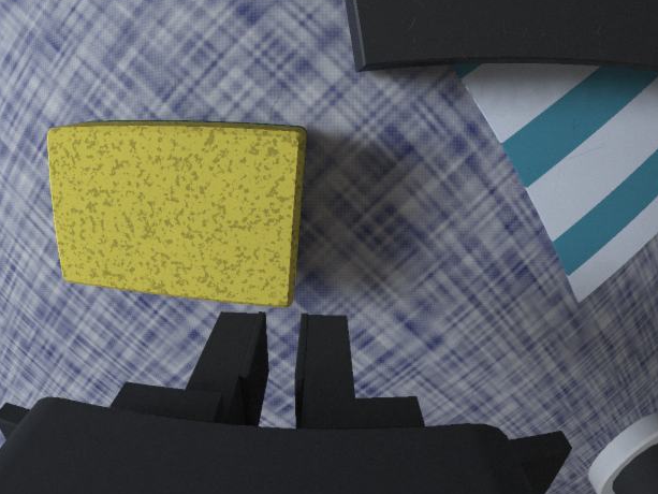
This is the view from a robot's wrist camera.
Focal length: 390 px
Q: Please give distance of the sponge at column 179, row 207 from pixel column 283, row 223.
A: 0.036 meters.
Q: Please give distance of pixel column 640, row 378 from pixel column 159, row 292.
A: 0.311 meters.
Q: Please give distance of pixel column 439, row 233 from pixel column 29, row 271.
A: 0.211 meters.
Q: Please give distance of pixel column 501, row 187 from pixel column 418, row 387.
A: 0.112 meters.
